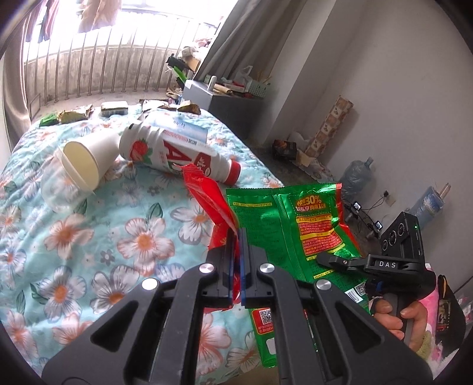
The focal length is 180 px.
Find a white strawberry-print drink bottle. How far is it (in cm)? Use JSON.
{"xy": [161, 149], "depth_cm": 23.8}
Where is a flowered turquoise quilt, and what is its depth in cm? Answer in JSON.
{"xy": [127, 210], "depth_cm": 19.7}
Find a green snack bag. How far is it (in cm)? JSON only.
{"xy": [304, 224], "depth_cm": 24.4}
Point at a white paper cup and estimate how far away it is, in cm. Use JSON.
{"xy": [91, 154], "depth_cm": 15.8}
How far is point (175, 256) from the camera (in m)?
0.180
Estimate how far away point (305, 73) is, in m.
1.236
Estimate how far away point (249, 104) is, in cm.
131.4
